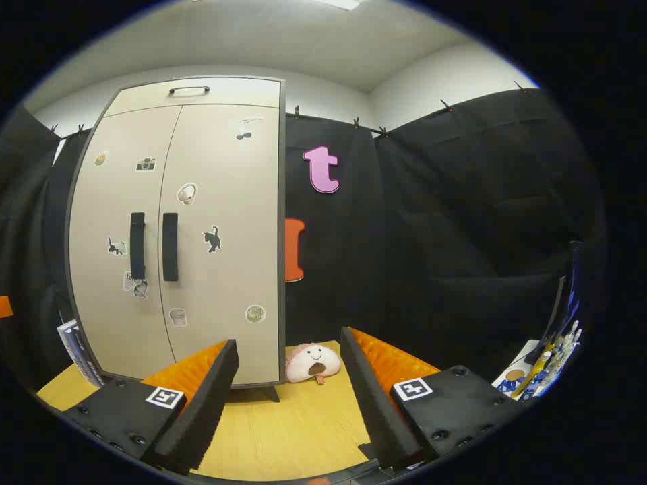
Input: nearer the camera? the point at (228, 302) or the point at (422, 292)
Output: The point at (228, 302).
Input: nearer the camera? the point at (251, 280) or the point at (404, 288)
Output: The point at (251, 280).
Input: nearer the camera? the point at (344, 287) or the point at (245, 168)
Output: The point at (245, 168).
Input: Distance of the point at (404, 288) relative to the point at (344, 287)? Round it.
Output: 35 cm.
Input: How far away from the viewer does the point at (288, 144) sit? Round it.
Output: 107 cm.
